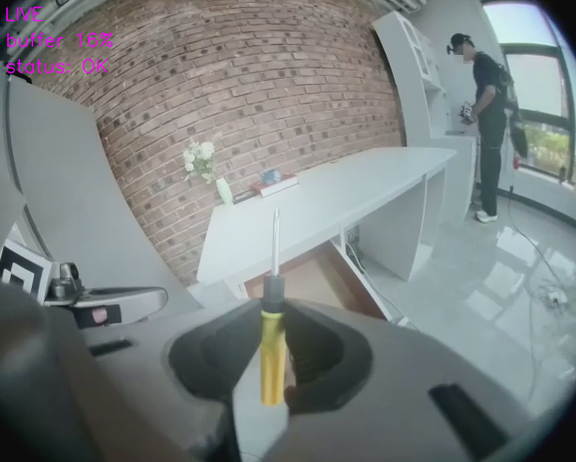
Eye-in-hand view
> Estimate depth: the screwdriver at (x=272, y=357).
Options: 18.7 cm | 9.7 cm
9.7 cm
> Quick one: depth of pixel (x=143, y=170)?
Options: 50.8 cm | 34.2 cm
50.8 cm
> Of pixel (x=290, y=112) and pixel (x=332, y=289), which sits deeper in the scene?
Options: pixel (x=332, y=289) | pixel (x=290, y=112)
pixel (x=290, y=112)
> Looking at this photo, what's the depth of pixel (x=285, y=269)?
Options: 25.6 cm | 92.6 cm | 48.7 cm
48.7 cm
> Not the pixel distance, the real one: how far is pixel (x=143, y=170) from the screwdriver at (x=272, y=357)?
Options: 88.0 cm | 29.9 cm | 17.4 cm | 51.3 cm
88.0 cm
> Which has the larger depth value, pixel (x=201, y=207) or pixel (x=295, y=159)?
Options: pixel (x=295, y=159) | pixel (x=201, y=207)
pixel (x=295, y=159)
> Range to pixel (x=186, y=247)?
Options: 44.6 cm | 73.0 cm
73.0 cm
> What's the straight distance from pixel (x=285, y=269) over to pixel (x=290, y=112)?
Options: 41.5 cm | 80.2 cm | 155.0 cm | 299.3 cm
80.2 cm
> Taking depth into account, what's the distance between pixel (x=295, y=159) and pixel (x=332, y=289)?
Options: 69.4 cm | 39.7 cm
69.4 cm
